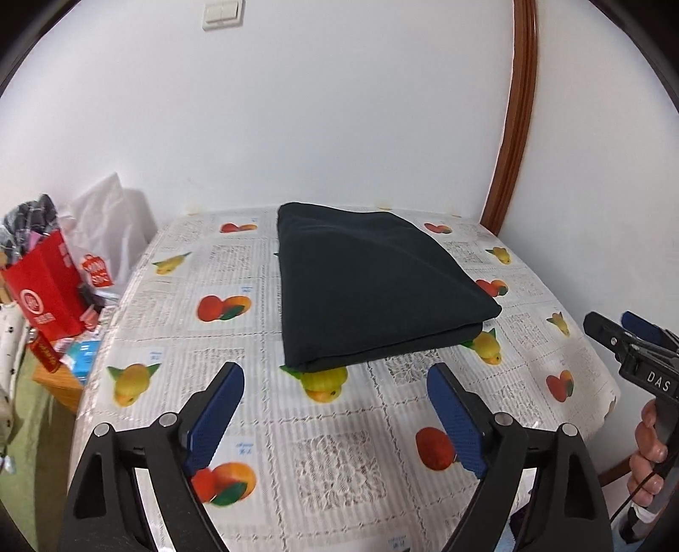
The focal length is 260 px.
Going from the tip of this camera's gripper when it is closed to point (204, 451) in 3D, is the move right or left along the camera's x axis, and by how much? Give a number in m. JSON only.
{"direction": "left", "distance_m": 0.043}

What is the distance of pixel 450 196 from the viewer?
25.02 inches

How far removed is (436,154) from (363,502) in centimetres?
68.8

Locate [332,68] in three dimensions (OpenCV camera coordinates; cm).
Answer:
(-0.5, -47.4, 40.3)

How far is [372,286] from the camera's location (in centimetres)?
31.5

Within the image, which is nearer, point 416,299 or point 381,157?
point 416,299

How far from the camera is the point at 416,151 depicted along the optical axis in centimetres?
55.0

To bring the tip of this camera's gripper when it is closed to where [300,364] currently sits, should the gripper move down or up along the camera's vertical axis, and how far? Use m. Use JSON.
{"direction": "down", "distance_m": 0.039}

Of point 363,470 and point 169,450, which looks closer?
point 169,450

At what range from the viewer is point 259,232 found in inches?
19.73

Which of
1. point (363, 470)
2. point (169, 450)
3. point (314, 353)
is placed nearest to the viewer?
point (169, 450)

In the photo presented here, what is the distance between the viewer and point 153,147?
423 millimetres

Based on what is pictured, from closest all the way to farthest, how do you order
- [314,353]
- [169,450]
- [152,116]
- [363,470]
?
[169,450]
[363,470]
[314,353]
[152,116]

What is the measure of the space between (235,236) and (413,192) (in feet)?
1.468

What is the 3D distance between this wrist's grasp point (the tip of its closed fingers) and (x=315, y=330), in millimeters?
148

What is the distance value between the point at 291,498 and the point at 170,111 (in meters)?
0.681

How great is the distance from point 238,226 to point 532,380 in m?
0.598

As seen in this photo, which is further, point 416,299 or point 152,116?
point 152,116

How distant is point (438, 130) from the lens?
1.673 ft

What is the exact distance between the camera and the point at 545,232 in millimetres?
538

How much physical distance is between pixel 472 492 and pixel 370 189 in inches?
24.90

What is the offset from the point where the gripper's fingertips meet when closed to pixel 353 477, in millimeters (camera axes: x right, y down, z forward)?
(16, 127, 57)

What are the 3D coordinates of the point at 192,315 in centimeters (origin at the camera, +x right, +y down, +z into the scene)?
(-19.8, 3.1, 32.7)

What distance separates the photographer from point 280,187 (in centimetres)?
58.3

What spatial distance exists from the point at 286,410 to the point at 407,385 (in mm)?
132

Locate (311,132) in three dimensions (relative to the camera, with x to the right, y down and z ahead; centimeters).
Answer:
(-5.1, -35.7, 50.3)

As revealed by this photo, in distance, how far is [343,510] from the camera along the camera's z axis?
0.163 metres
